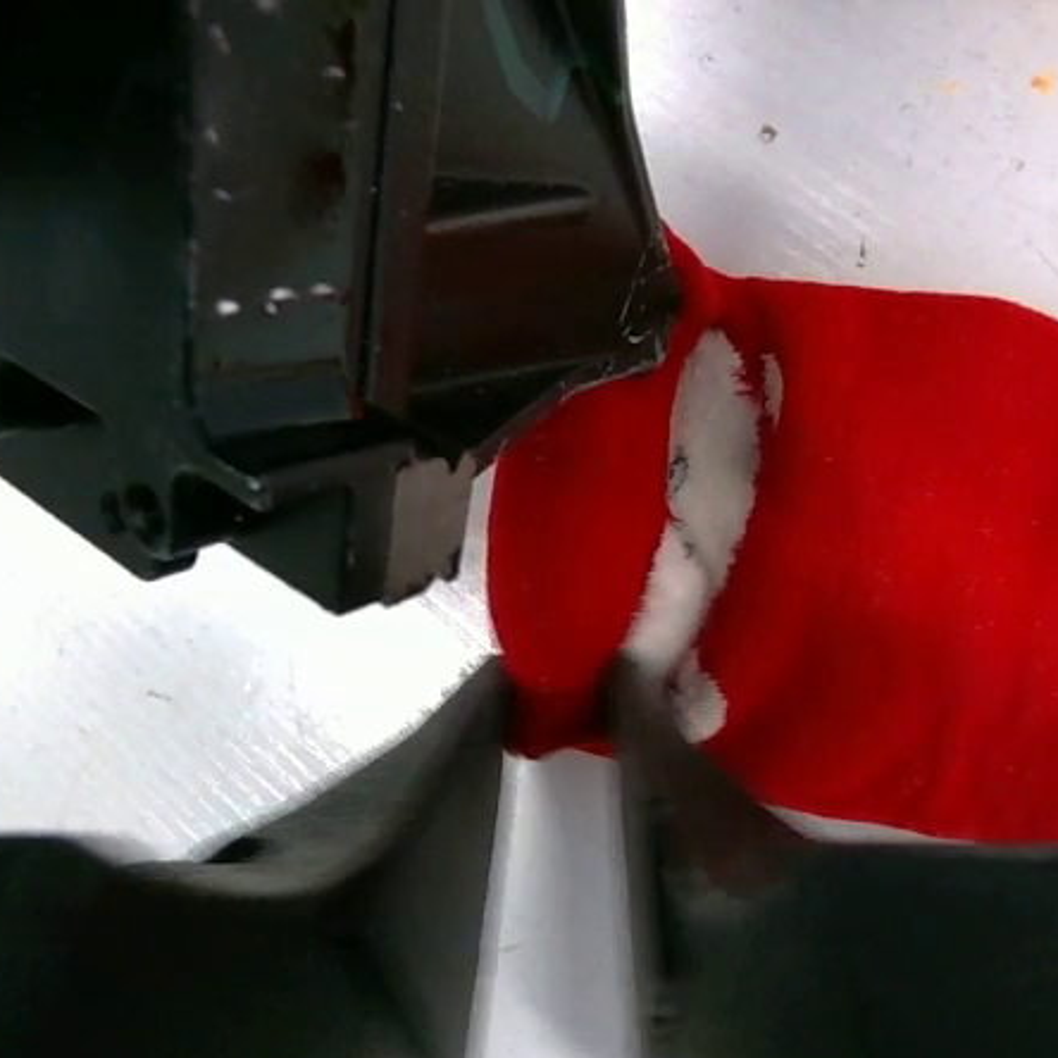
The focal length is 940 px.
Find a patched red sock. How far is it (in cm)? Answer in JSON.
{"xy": [973, 570], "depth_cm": 13.5}
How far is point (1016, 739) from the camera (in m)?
0.138
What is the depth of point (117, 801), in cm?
17.1
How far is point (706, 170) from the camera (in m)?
0.156
